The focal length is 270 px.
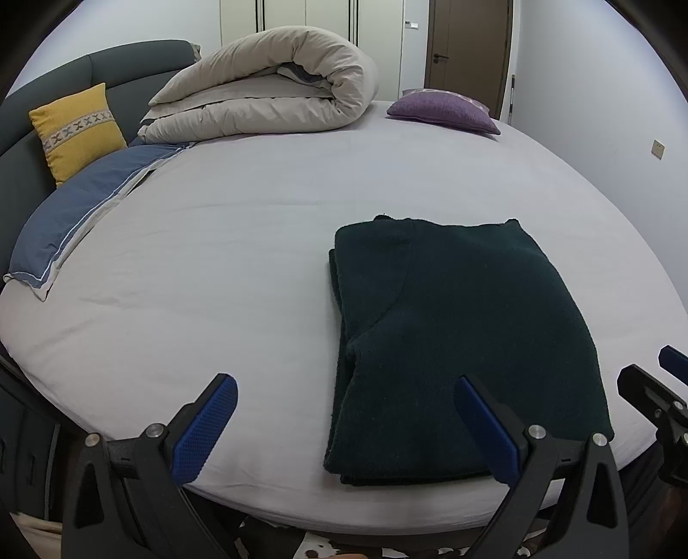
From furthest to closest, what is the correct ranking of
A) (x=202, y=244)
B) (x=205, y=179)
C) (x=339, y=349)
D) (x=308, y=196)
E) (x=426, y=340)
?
(x=205, y=179) → (x=308, y=196) → (x=202, y=244) → (x=339, y=349) → (x=426, y=340)

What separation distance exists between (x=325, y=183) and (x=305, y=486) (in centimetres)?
41.3

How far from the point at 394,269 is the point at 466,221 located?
194mm

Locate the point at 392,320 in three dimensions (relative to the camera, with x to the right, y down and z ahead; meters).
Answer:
(0.033, 0.017, 0.182)

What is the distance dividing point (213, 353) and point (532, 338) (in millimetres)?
265

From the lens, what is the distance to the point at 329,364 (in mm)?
203

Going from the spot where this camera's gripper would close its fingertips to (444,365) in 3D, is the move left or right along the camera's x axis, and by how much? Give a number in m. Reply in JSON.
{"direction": "right", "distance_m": 0.065}

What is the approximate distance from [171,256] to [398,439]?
0.341 metres

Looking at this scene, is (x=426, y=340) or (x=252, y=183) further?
(x=252, y=183)

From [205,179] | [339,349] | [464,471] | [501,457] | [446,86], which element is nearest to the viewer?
[501,457]

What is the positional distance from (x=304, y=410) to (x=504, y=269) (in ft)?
0.691

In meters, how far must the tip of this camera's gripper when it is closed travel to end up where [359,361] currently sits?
0.022

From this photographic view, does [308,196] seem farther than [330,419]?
Yes

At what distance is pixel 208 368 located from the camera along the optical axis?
7.73 inches

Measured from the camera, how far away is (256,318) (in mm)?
232

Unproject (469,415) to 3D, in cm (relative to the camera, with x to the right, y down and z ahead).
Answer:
(5.1, 4.9, 9.1)

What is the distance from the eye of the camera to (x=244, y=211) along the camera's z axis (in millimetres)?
361

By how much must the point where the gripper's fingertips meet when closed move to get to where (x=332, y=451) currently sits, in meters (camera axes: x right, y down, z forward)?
(-0.006, 0.046, -0.011)

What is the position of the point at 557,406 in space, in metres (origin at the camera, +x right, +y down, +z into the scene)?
(0.147, 0.076, 0.124)

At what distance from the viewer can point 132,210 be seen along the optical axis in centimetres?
41.7

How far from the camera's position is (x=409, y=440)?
12.7 cm

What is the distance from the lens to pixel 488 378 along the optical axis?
14.9 centimetres

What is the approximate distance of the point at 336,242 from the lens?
9.67 inches

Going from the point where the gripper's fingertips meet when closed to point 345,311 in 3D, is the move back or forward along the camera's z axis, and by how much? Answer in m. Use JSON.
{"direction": "forward", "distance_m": 0.057}

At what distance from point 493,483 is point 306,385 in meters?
0.163

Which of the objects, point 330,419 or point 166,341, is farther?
point 166,341

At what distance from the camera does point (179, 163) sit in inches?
22.99
